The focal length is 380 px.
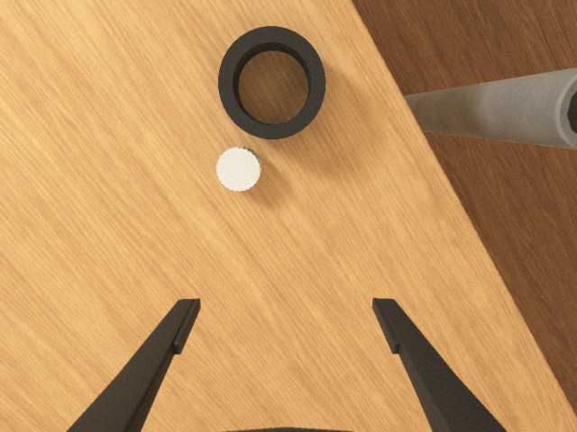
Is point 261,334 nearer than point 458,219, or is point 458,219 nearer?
point 458,219

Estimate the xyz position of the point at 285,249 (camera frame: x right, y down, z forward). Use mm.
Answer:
(-4, 41, 458)

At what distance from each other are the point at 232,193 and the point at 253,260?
0.087 m

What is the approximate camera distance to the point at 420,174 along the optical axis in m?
0.437

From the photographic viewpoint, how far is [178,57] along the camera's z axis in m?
0.401

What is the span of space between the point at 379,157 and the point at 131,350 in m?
0.396

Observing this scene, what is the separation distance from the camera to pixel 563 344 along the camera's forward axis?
1.286m

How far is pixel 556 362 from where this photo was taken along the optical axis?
4.277ft

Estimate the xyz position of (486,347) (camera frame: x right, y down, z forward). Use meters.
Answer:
(0.260, 0.174, 0.497)

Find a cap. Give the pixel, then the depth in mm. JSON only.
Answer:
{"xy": [239, 168], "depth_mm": 407}

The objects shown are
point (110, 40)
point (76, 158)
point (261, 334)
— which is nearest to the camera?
point (110, 40)

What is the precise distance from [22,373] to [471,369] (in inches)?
23.43

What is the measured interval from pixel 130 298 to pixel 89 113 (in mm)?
224

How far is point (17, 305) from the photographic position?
0.473m

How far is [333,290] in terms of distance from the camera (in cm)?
47.3

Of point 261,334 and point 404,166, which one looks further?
point 261,334

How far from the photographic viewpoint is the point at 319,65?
0.360 meters

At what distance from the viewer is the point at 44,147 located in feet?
1.389
